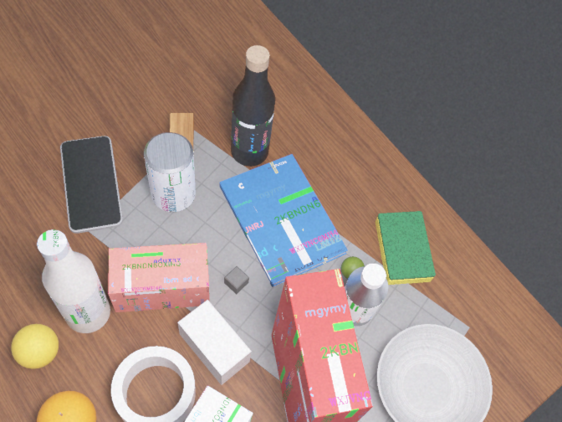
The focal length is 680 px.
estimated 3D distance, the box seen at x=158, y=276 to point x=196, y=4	550 mm.
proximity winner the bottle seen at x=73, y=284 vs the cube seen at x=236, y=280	The bottle.
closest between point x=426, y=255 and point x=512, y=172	Point x=426, y=255.
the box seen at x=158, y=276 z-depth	896 mm.
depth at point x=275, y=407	909 mm.
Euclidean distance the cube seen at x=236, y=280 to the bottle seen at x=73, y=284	238 mm.
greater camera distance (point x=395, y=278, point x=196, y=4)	Point x=196, y=4.
